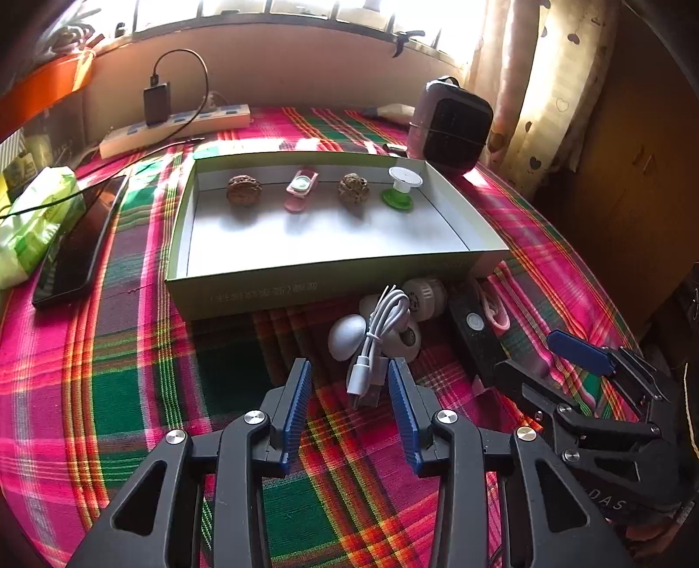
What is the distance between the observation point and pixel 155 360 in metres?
0.118

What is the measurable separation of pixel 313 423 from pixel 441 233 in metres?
0.201

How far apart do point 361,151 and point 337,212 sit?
0.162m

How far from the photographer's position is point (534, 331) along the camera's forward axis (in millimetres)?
193

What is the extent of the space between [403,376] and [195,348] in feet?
0.357

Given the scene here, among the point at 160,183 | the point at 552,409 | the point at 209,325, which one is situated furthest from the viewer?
the point at 160,183

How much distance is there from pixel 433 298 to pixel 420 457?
103 millimetres

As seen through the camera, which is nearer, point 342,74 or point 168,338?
point 168,338

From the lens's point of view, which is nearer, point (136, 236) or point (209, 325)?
point (209, 325)

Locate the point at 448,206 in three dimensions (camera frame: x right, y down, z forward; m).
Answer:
(0.100, -0.092, 0.249)

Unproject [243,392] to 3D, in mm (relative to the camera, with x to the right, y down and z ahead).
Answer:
(-53, 48, 122)

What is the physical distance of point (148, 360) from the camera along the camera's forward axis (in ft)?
0.381

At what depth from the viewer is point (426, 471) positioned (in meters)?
0.064

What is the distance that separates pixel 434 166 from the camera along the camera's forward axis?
33.2 cm

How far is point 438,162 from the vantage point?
325 millimetres

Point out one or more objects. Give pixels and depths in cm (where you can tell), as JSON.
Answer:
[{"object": "shallow box", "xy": [306, 280], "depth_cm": 14.0}, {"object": "phone", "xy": [74, 249]}, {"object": "coiled white cable", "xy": [376, 341]}, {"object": "green-and-white spool", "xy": [399, 188], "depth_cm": 23.7}, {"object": "green packet", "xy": [35, 219]}]

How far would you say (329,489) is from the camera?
10.2cm

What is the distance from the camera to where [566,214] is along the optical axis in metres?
0.748
